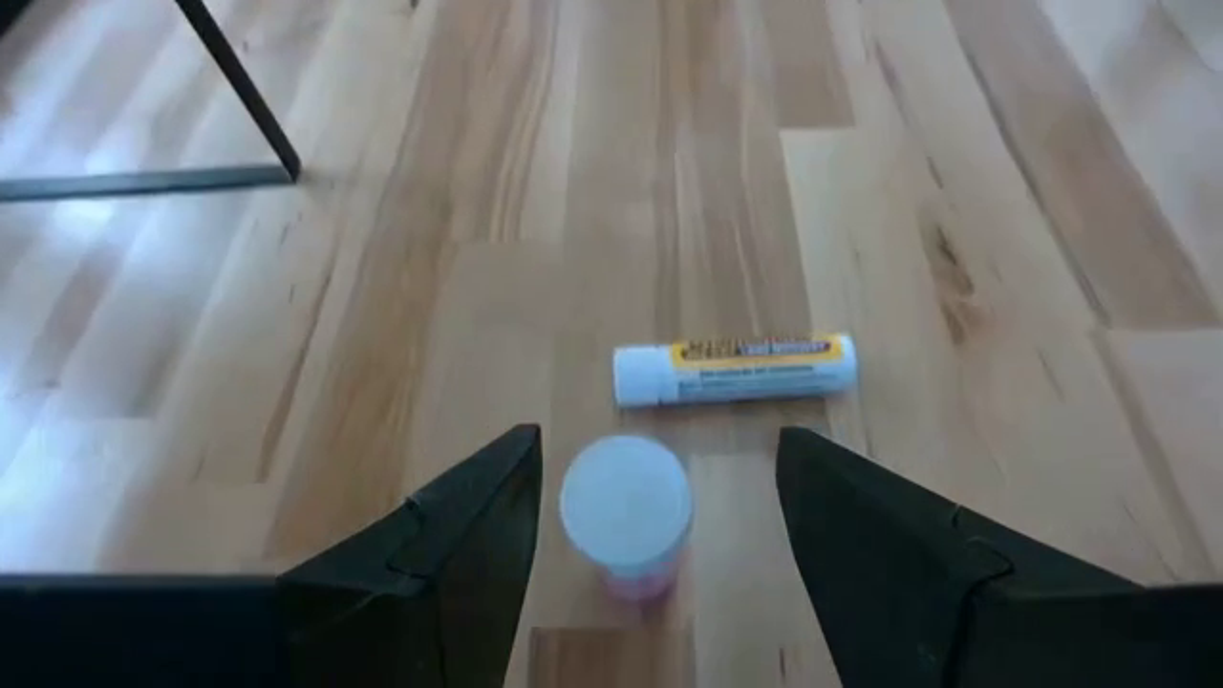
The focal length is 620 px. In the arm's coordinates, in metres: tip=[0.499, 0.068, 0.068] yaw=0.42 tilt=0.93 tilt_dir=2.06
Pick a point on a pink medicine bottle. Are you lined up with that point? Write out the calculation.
Pink medicine bottle: at (625, 515)
Going straight down, the gripper lands at: (673, 488)
Gap right in the image ≈ -0.010 m
Gap up in the image ≈ -0.004 m
Image right, in the arm's axes = (cos(yaw), sin(yaw)) = (cos(0.42), sin(0.42)) = (0.913, 0.408)
Image up, in the arm's axes = (-sin(yaw), cos(yaw)) = (-0.408, 0.913)
Move = gap right × image right + gap up × image up = -0.010 × (0.913, 0.408) + (-0.004) × (-0.408, 0.913) = (-0.007, -0.008) m
New position = tip + move = (0.499, 0.068) + (-0.007, -0.008) = (0.492, 0.060) m
Length of the move = √((-0.007)² + (-0.008)²) = 0.011 m
Lined up (within 0.02 m)? 0.011 < 0.02, so yes
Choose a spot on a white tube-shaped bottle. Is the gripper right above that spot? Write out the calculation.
White tube-shaped bottle: at (736, 369)
Going straight down, the gripper lands at: (673, 488)
Gap right in the image ≈ 0.021 m
Gap up in the image ≈ 0.054 m
Image right, in the arm's axes = (cos(yaw), sin(yaw)) = (cos(0.42), sin(0.42)) = (0.913, 0.408)
Image up, in the arm's axes = (-sin(yaw), cos(yaw)) = (-0.408, 0.913)
Move = gap right × image right + gap up × image up = 0.021 × (0.913, 0.408) + 0.054 × (-0.408, 0.913) = (-0.003, 0.058) m
New position = tip + move = (0.499, 0.068) + (-0.003, 0.058) = (0.496, 0.126) m
Length of the move = √((-0.003)² + 0.058²) = 0.058 m
Lined up (within 0.02 m)? 0.058 ≥ 0.02, so no
